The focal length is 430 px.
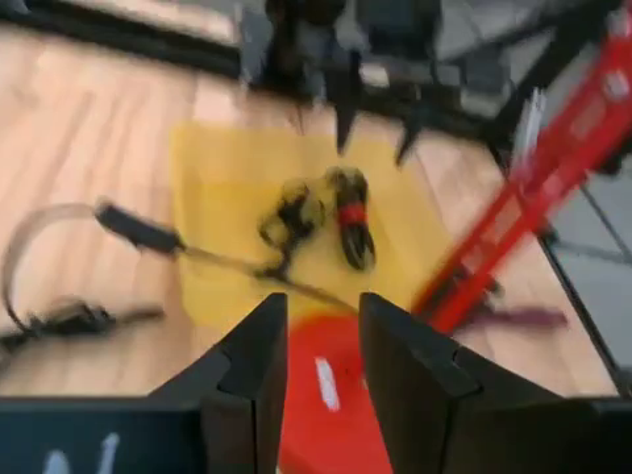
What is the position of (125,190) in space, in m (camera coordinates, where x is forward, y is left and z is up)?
(0.404, 0.186, 0.046)

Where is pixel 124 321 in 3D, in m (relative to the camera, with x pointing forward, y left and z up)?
(0.319, 0.148, -0.066)

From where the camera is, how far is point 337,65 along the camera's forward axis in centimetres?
38.2

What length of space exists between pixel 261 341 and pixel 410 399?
0.03m

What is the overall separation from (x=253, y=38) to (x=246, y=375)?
0.64 meters

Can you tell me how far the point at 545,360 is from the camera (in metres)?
0.47

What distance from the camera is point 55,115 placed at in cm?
43.2

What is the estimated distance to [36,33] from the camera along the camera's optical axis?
0.50 meters

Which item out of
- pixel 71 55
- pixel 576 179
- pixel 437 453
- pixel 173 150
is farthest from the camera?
pixel 71 55

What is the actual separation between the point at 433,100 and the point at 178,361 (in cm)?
29.3

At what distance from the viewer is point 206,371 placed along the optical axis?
6.4cm

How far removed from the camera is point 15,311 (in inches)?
11.66

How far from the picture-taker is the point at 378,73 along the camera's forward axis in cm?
37.9

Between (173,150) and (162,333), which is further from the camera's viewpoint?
(173,150)

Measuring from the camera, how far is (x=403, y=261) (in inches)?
18.91

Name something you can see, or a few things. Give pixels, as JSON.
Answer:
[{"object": "loose black cord", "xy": [71, 320]}]

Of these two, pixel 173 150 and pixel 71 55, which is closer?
pixel 173 150

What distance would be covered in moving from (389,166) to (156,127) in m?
0.30
